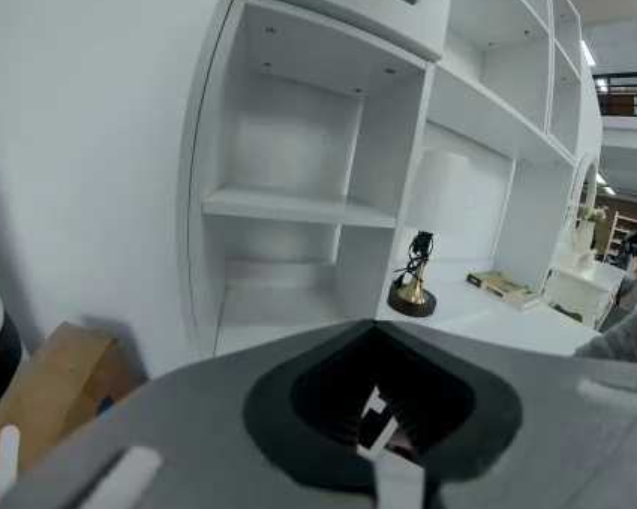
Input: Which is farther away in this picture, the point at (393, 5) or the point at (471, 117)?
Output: the point at (471, 117)
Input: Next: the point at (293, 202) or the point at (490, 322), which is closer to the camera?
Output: the point at (293, 202)
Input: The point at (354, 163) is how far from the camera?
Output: approximately 46.5 centimeters
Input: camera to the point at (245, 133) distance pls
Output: approximately 42.6 centimeters
